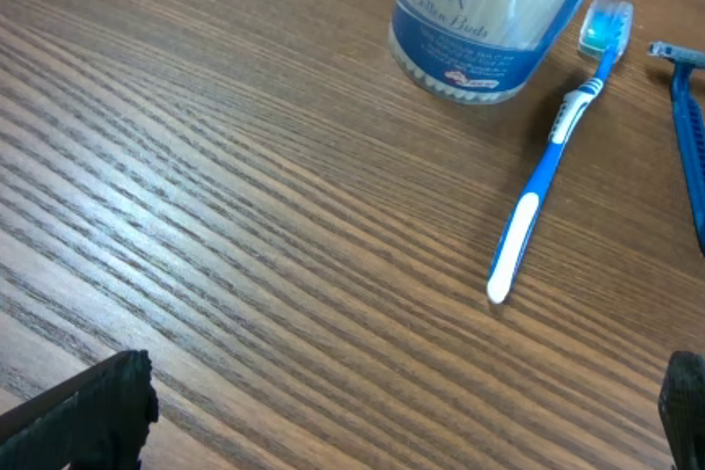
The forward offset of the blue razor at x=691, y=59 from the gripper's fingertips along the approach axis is 0.20 m.
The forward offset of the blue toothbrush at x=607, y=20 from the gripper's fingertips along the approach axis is 0.22 m.
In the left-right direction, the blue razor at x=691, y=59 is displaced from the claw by 0.15 m right.
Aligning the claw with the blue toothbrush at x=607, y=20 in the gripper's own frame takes 0.11 m right and 0.03 m up.
